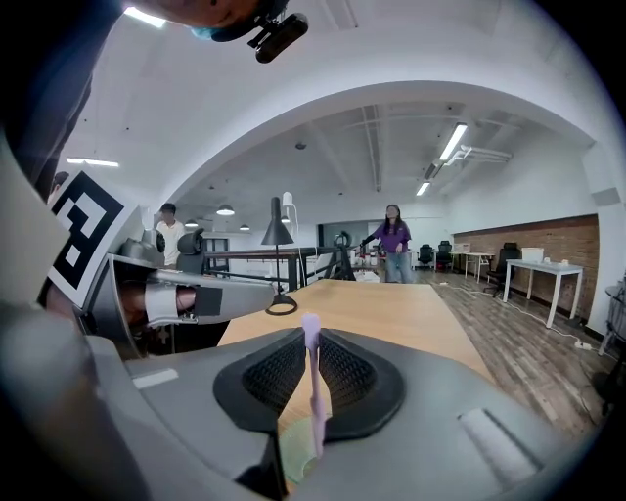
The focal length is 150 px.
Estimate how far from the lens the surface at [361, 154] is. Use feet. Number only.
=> 10.6
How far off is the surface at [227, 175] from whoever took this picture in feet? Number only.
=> 11.7
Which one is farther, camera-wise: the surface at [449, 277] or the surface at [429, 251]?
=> surface at [429, 251]
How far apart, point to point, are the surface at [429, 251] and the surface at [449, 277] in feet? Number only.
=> 4.4
